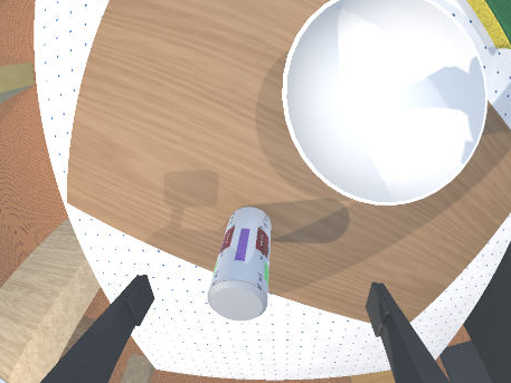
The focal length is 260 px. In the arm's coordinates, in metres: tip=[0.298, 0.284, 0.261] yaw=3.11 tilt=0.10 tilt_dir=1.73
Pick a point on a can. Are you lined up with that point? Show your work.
Can: at (243, 267)
Where the gripper would land: (270, 151)
Offset right in the picture ≈ -0.020 m
Offset up in the picture ≈ -0.068 m
Picture right, in the arm's axes = (cos(yaw), sin(yaw)) = (cos(3.11), sin(3.11)) = (-1.000, 0.032)
Picture up, in the arm's axes = (-sin(yaw), cos(yaw)) = (-0.032, -1.000)
Move = offset right · picture right + offset up · picture up = -0.020 · (-1.000, 0.032) + (-0.068) · (-0.032, -1.000) = (0.022, 0.067) m
Target = tip + move = (0.298, 0.284) + (0.022, 0.067) = (0.320, 0.351) m
Length of the move = √(0.022² + 0.067²) = 0.071 m
Lined up (within 0.02 m)? 0.071 ≥ 0.02, so no
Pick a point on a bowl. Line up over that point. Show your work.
Bowl: at (385, 95)
Where the gripper would land: (270, 151)
Offset right in the picture ≈ 0.122 m
Offset up in the picture ≈ 0.072 m
Picture right, in the arm's axes = (cos(yaw), sin(yaw)) = (cos(3.11), sin(3.11)) = (-1.000, 0.032)
Picture up, in the arm's axes = (-sin(yaw), cos(yaw)) = (-0.032, -1.000)
Move = offset right · picture right + offset up · picture up = 0.122 · (-1.000, 0.032) + 0.072 · (-0.032, -1.000) = (-0.124, -0.068) m
Target = tip + move = (0.298, 0.284) + (-0.124, -0.068) = (0.174, 0.216) m
Length of the move = √((-0.124)² + (-0.068)²) = 0.141 m
Lined up before the move (within 0.02 m)? 0.141 ≥ 0.02, so no
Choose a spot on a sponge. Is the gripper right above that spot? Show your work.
Sponge: at (490, 19)
Where the gripper would land: (270, 151)
Offset right in the picture ≈ 0.250 m
Offset up in the picture ≈ 0.200 m
Picture right, in the arm's axes = (cos(yaw), sin(yaw)) = (cos(3.11), sin(3.11)) = (-1.000, 0.032)
Picture up, in the arm's axes = (-sin(yaw), cos(yaw)) = (-0.032, -1.000)
Move = offset right · picture right + offset up · picture up = 0.250 · (-1.000, 0.032) + 0.200 · (-0.032, -1.000) = (-0.256, -0.192) m
Target = tip + move = (0.298, 0.284) + (-0.256, -0.192) = (0.042, 0.092) m
Length of the move = √((-0.256)² + (-0.192)²) = 0.320 m
Lined up (within 0.02 m)? 0.320 ≥ 0.02, so no
